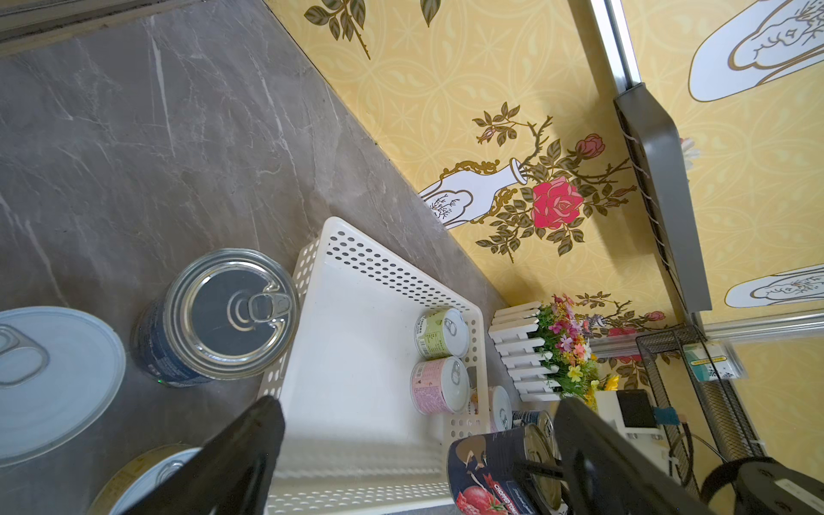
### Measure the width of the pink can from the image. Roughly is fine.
4 inches

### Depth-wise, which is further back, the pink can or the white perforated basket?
the pink can

